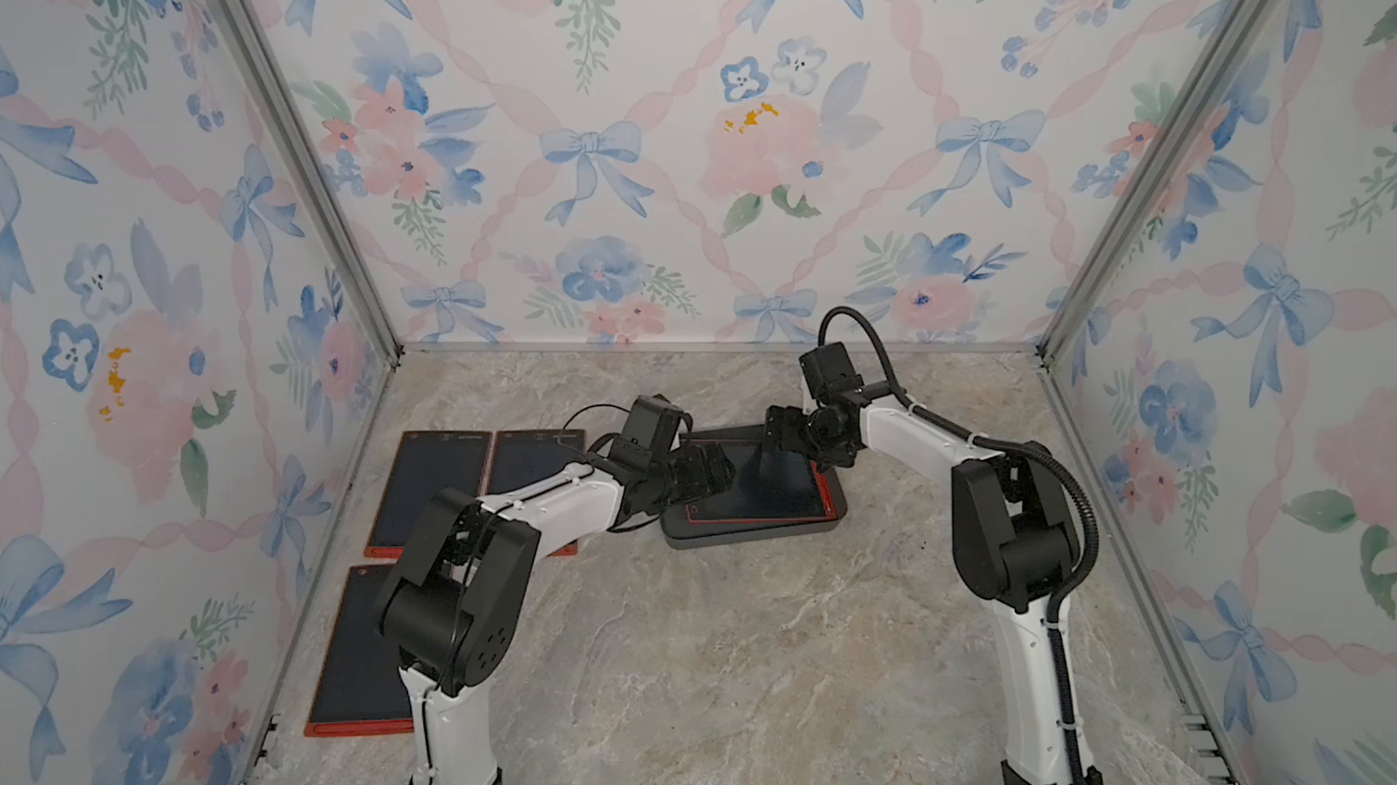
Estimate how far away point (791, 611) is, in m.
0.929
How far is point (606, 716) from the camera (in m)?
0.842
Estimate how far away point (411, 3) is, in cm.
83.5
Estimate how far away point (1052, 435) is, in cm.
112.4
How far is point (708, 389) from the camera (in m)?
1.176
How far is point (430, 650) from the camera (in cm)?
50.8
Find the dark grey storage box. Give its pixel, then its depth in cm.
(673, 525), 99.0 cm
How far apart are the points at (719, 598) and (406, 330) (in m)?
0.740
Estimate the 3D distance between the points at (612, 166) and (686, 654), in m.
0.689
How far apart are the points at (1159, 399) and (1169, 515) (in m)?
0.165
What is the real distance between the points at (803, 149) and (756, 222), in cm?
13.0
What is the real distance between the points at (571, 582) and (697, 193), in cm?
59.7
